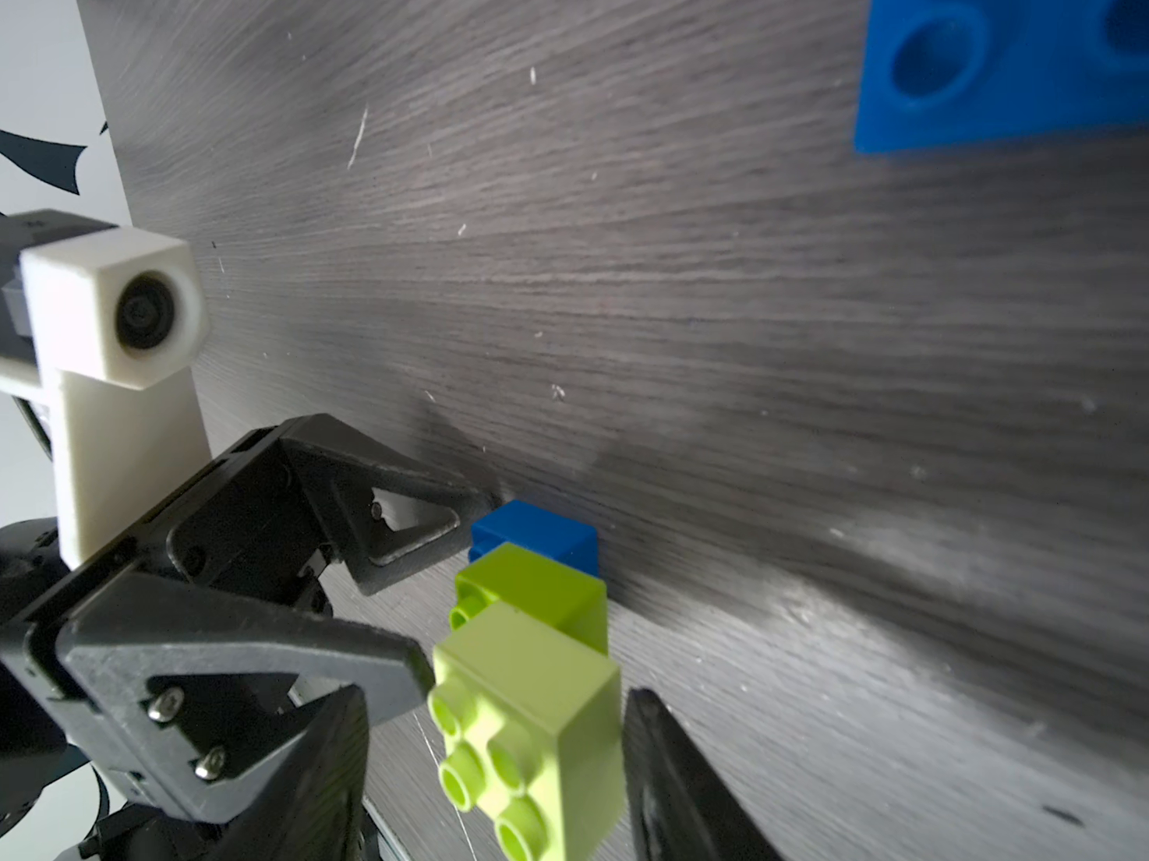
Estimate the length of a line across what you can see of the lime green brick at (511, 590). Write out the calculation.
Physical span ≈ 3.6 cm
Edges: (455, 582), (607, 606)
Span in the image = √((607 - 455)² + (606 - 582)²) = 154 px
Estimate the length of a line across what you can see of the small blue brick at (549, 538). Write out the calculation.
Physical span ≈ 3.6 cm
Edges: (472, 528), (596, 544)
Span in the image = √((596 - 472)² + (544 - 528)²) = 125 px
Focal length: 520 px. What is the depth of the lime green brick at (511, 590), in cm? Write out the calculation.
Distance from the camera = focal length · physical span / span in the image = 520 · 3.6 / 154 = 12.2 cm
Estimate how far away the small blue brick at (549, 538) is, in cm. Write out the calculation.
Distance from the camera = focal length · physical span / span in the image = 520 · 3.6 / 125 = 15.0 cm
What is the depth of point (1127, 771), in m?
0.08
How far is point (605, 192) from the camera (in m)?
0.12
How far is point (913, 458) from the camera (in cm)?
8.6
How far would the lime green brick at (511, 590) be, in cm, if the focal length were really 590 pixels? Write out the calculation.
Distance from the camera = focal length · physical span / span in the image = 590 · 3.6 / 154 = 13.8 cm
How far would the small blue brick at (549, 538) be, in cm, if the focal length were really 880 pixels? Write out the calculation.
Distance from the camera = focal length · physical span / span in the image = 880 · 3.6 / 125 = 25.3 cm
